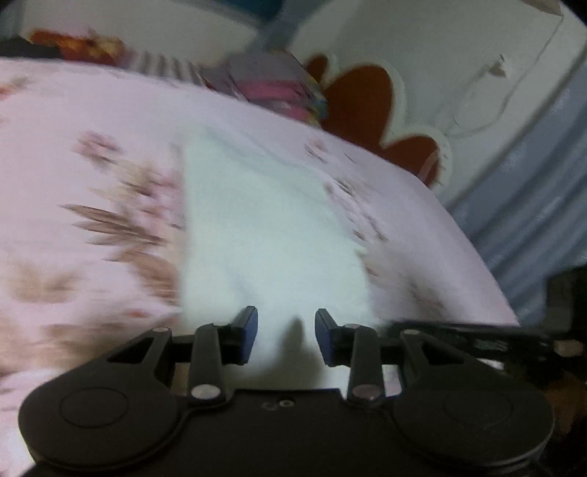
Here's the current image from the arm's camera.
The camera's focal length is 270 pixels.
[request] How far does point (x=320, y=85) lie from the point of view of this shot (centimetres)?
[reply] 147.7 centimetres
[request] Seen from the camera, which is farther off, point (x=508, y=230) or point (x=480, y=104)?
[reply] Point (x=480, y=104)
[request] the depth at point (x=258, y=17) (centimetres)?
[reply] 126.6 centimetres
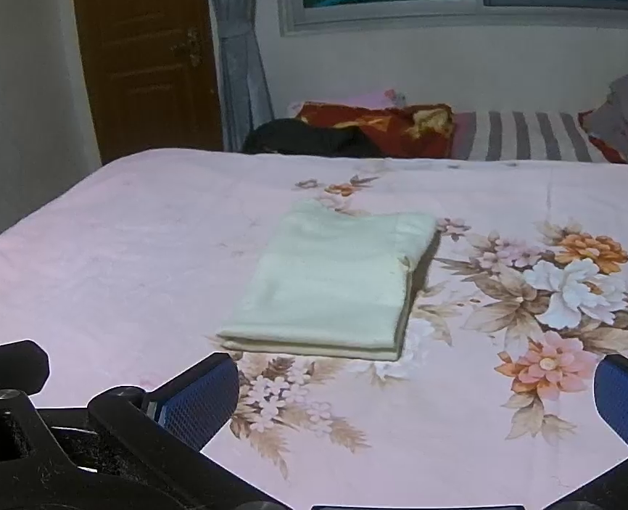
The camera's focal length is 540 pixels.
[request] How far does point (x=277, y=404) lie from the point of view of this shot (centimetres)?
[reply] 36.8 centimetres
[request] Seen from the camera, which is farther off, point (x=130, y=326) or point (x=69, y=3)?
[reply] Point (x=69, y=3)
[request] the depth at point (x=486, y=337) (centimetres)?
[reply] 39.8 centimetres
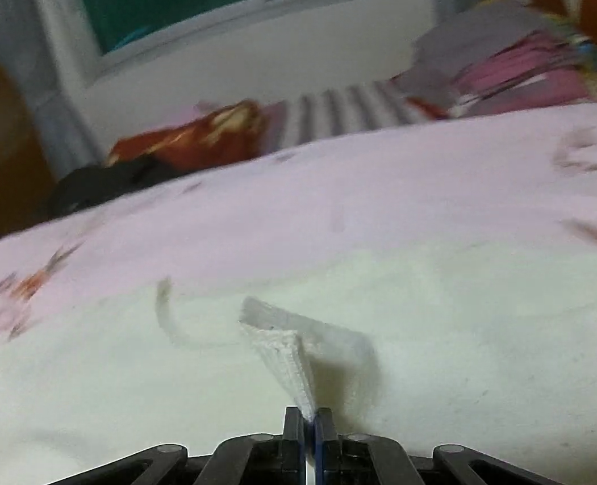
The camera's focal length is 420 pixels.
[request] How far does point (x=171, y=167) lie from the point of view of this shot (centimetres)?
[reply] 109.0 centimetres
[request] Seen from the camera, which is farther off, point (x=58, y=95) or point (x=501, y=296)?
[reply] Point (x=58, y=95)
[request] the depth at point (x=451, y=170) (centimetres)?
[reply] 36.0 centimetres
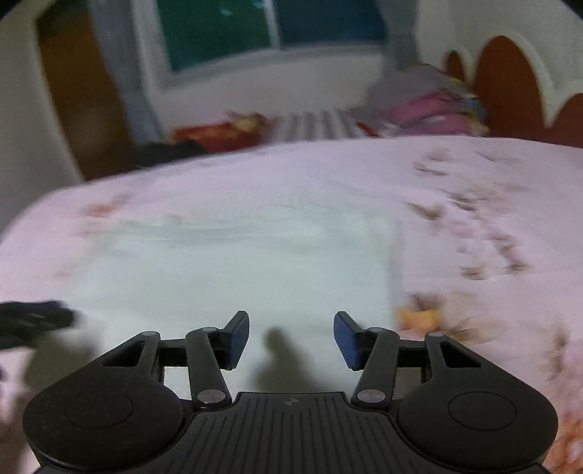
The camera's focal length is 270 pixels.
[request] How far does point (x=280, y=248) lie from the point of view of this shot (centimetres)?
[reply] 26.9 centimetres
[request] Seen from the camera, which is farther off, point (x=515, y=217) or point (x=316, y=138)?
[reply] Point (x=316, y=138)
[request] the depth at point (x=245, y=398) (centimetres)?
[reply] 5.7 centimetres
